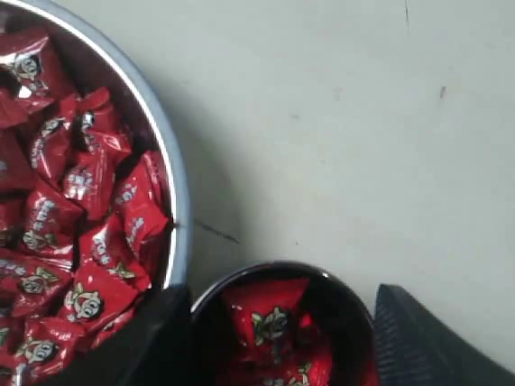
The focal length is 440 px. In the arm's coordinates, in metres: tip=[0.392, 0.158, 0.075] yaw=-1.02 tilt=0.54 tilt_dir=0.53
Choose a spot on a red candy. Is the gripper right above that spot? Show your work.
Red candy: at (52, 215)
Where the gripper would land: (281, 308)
Offset right in the picture ≈ -0.100 m
Offset up in the picture ≈ 0.036 m
Picture right, in the arm's axes = (cos(yaw), sin(yaw)) = (cos(-1.02), sin(-1.02)) = (0.523, -0.852)
Picture up, in the arm's axes = (-sin(yaw), cos(yaw)) = (0.852, 0.523)
Move = offset right * picture right + offset up * picture up = -0.100 * (0.523, -0.852) + 0.036 * (0.852, 0.523) = (-0.022, 0.104) m
Target = tip + move = (0.392, 0.158) + (-0.022, 0.104) = (0.370, 0.262) m
Length of the move = sqrt((-0.022)^2 + 0.104^2) = 0.106 m
Lined up (within 0.02 m)? 0.106 >= 0.02, so no
